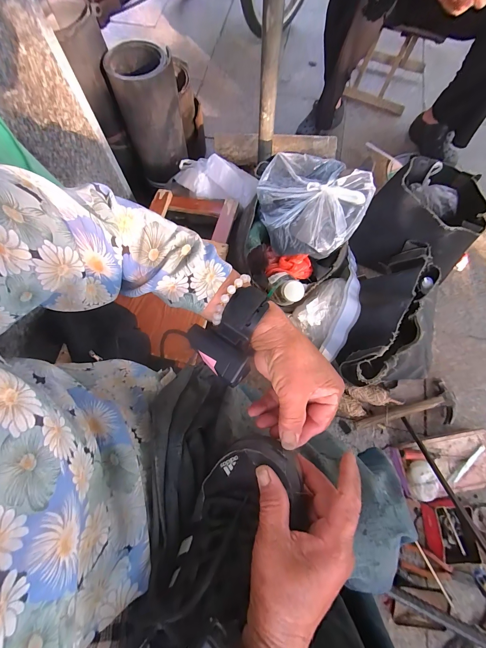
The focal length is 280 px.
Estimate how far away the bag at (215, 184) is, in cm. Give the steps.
Opposite edges: (180, 161), (251, 201)
Actual span ≈ 21.0 cm
Span in the image = √((251 − 180)² + (201 − 161)²) = 81 px
Distance = focal length × actual span / span in the image = 280 × 21.0 / 81 = 72.6 cm
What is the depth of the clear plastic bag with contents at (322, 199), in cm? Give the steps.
Opposite edges: (257, 193), (374, 193)
Actual span ≈ 24.9 cm
Span in the image = 374 − 257 = 117 px
Distance = focal length × actual span / span in the image = 280 × 24.9 / 117 = 59.6 cm
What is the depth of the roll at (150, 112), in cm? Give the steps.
Opposite edges: (123, 41), (173, 176)
Actual span ≈ 37.5 cm
Span in the image = √((173 − 123)² + (176 − 41)²) = 144 px
Distance = focal length × actual span / span in the image = 280 × 37.5 / 144 = 72.9 cm
